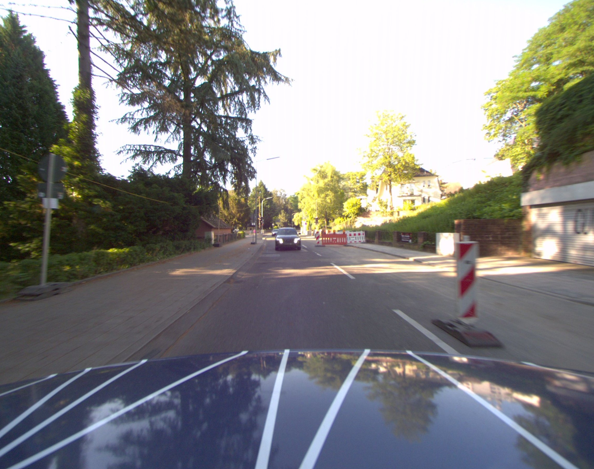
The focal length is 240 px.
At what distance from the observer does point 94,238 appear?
27.5 feet

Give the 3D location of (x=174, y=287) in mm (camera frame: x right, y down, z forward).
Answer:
(-3332, 1441, 6300)

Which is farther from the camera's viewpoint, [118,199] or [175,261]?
[175,261]

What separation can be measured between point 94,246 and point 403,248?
16430 mm

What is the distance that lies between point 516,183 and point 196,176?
70.3 feet

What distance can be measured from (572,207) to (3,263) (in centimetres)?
2003

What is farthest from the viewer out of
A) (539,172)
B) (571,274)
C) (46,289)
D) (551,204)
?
(539,172)

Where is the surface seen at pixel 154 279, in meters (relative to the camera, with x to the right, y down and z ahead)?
(-4.42, 1.39, 7.19)

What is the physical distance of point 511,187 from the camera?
586 inches

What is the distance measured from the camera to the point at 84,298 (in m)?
5.16

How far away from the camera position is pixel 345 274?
8255 millimetres

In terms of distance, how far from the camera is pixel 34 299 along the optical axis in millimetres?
4424

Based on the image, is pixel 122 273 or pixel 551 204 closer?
pixel 122 273

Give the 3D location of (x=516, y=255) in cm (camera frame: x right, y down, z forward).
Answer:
(921, 86, 1042)

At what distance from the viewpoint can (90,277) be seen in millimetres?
6486

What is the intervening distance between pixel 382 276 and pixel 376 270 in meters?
1.07

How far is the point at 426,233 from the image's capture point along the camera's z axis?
13799 millimetres

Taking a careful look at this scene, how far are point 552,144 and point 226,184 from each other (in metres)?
19.6

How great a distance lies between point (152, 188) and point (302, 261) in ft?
27.0

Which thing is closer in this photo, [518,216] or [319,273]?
[319,273]

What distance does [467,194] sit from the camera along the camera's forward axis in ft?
63.8

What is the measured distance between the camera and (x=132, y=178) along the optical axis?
1127 centimetres

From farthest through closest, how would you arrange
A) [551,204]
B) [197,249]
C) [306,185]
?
1. [306,185]
2. [197,249]
3. [551,204]
